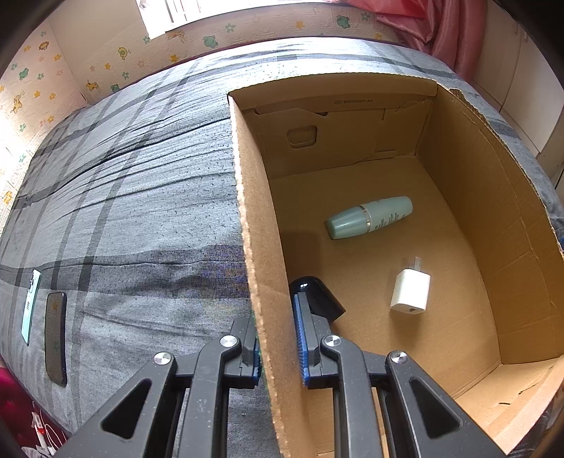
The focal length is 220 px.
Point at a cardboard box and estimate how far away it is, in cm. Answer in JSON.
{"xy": [259, 246], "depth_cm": 9.0}
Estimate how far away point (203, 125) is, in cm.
32.6
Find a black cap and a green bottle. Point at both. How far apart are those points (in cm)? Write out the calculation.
Black cap: at (317, 294), depth ≈ 15.1 cm
Green bottle: at (370, 217), depth ≈ 17.5 cm
Gap across the image ≈ 7.9 cm
Depth gap = 17.5 - 15.1 = 2.4 cm
Straight-line distance = sqrt(gap across the image^2 + depth gap^2) = sqrt(7.9^2 + 2.4^2) = 8.3 cm
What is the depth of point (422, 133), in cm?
19.5
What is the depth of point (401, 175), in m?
0.22
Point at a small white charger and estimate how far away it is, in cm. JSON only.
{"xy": [410, 290], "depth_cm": 14.1}
